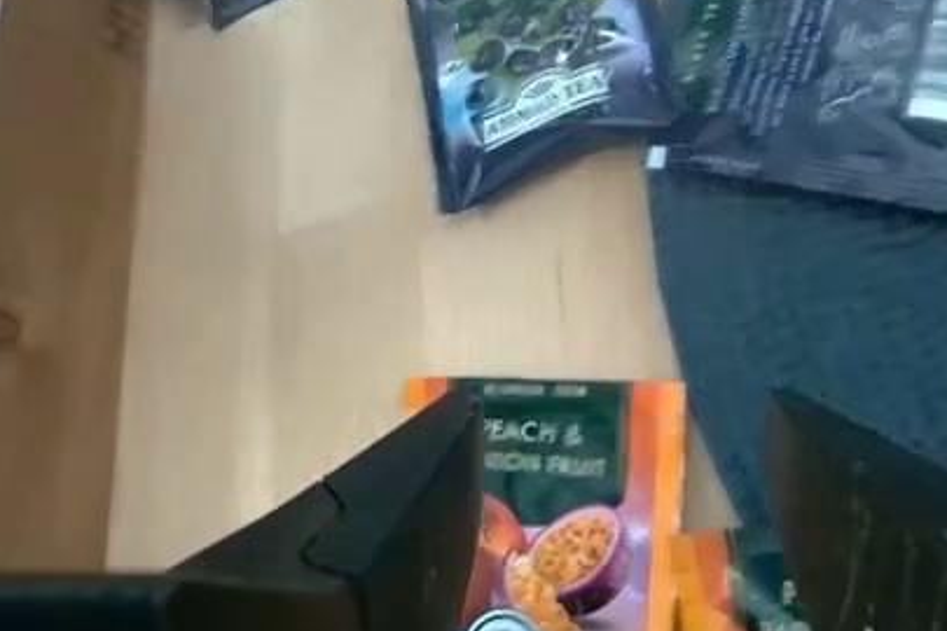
[request] From fingertips to the dark blackcurrant sachet at <545, 71>, what's the distance, in mm?
[reply] 109 millimeters.
